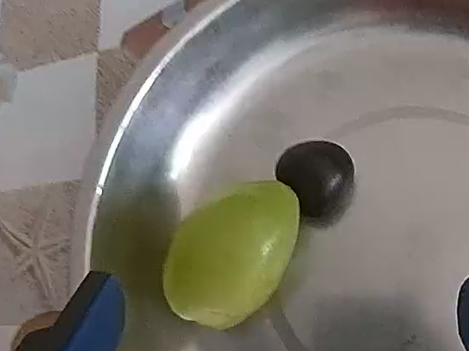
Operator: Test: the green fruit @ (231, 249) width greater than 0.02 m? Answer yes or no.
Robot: Yes.
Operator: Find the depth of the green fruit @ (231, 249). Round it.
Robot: 0.15 m.
